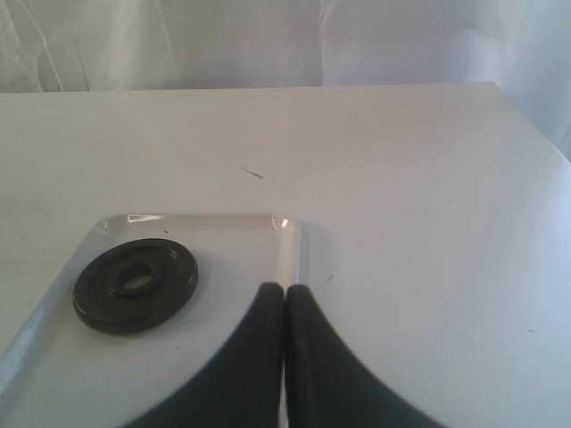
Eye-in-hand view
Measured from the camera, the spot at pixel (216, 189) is 47.3 centimetres away.
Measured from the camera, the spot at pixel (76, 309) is 33.7 centimetres away.
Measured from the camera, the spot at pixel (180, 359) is 30.0 centimetres away.
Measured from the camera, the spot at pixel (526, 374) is 27.4 centimetres away.
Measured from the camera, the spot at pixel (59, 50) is 70.5 centimetres away.
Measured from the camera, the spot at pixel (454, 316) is 31.5 centimetres away.
